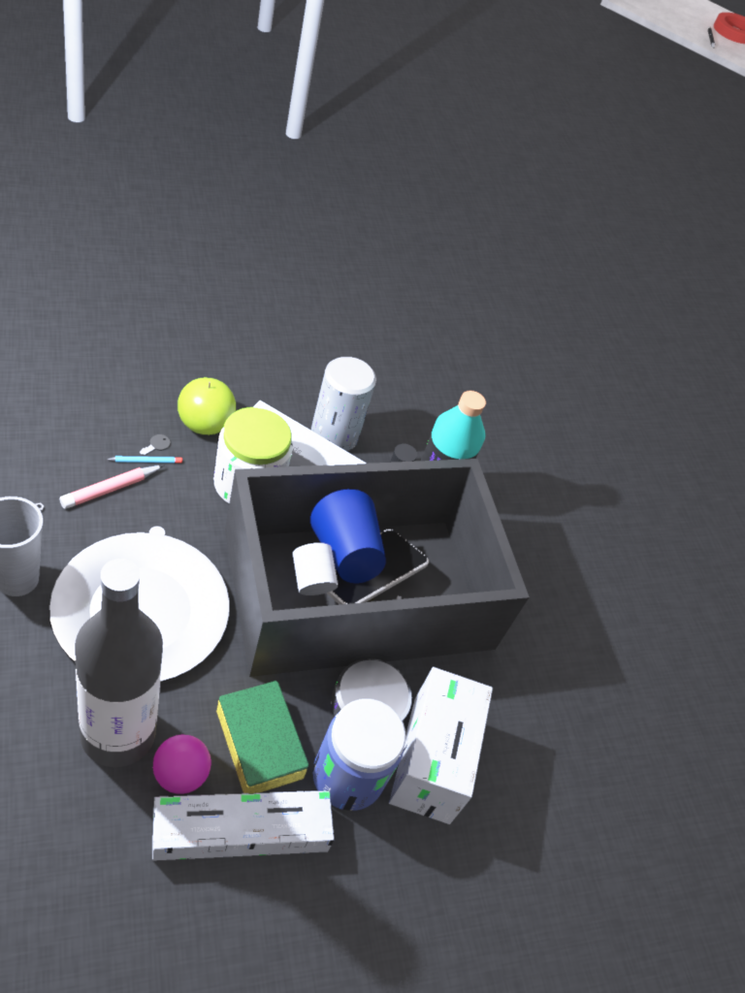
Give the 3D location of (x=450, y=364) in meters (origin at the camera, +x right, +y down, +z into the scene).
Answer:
(0.119, -0.202, 1.437)

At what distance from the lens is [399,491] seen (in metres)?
1.157

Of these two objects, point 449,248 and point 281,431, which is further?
point 449,248

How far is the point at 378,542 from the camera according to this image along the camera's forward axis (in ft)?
3.521

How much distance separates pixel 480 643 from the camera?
111.6 cm

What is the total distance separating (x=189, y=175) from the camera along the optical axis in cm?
158.8

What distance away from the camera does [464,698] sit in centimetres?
99.7

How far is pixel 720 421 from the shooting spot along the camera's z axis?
4.891 feet

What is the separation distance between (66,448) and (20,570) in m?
0.230

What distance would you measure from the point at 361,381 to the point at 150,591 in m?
0.368

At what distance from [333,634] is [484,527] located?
235 mm

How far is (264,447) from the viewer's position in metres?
1.120

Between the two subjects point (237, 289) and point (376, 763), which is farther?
point (237, 289)

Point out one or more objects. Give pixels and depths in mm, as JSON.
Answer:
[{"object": "sponge", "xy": [262, 738], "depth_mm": 972}]

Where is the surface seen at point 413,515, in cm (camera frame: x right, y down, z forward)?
(5.3, 2.4, 120.8)

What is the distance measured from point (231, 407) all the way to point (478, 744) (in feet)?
1.747

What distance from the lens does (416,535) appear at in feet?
3.991

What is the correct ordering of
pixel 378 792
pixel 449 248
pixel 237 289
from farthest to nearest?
1. pixel 449 248
2. pixel 237 289
3. pixel 378 792
